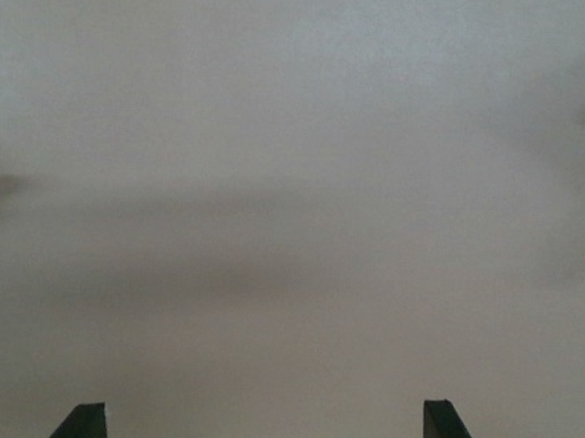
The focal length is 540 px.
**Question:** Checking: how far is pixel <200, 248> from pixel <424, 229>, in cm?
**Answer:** ~28.0 cm

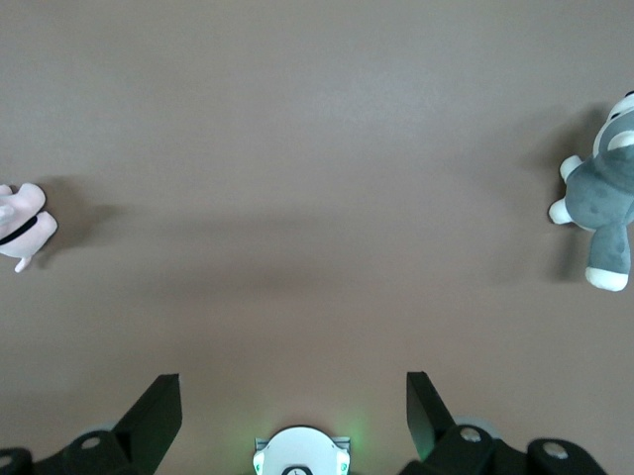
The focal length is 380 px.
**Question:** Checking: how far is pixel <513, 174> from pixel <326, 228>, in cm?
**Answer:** ~32.2 cm

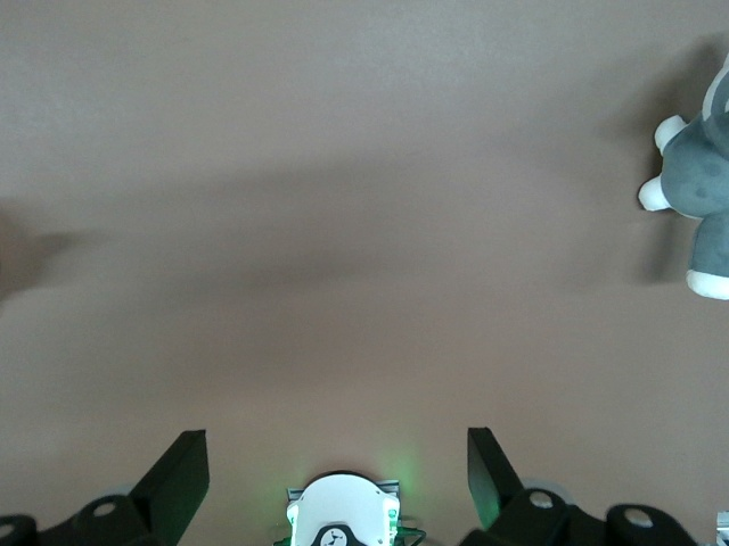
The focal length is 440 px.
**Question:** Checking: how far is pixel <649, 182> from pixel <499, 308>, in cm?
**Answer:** ~24.2 cm

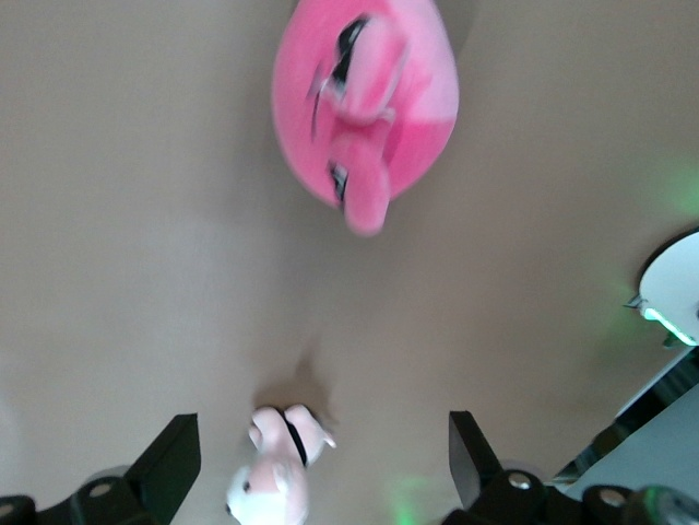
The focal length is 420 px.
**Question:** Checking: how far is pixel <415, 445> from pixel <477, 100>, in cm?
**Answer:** ~65.1 cm

